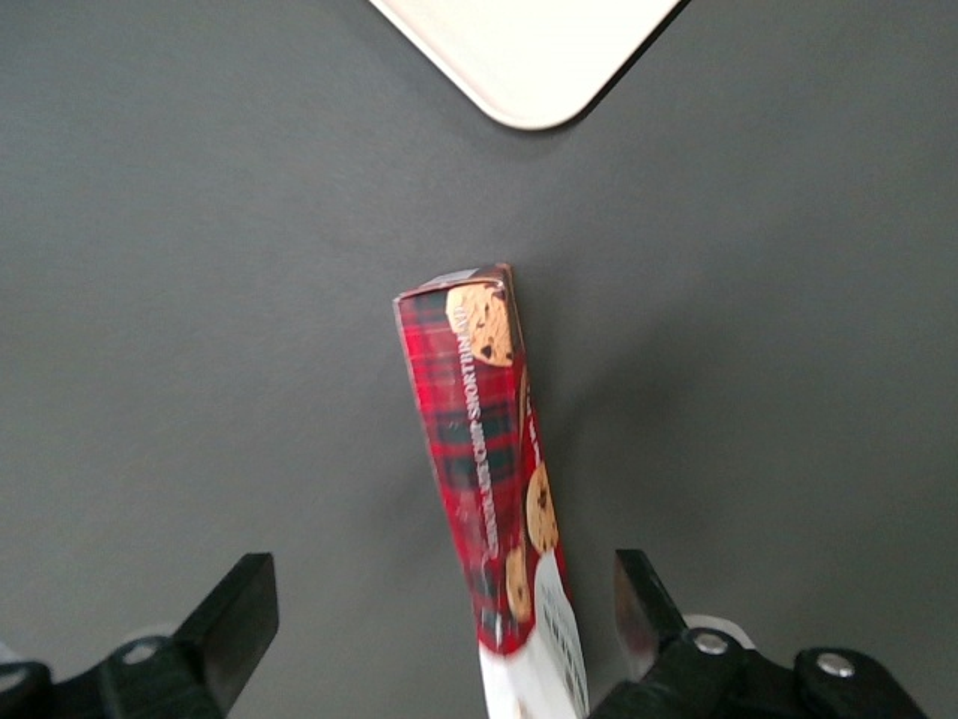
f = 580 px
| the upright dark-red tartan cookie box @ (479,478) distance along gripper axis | 5.9 cm |
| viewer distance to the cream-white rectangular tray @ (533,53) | 27.2 cm |
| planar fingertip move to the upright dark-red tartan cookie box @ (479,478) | Right: 1.1 cm, up: 0.0 cm |
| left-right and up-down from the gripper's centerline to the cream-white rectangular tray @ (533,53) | Right: 3.7 cm, up: 18.0 cm |
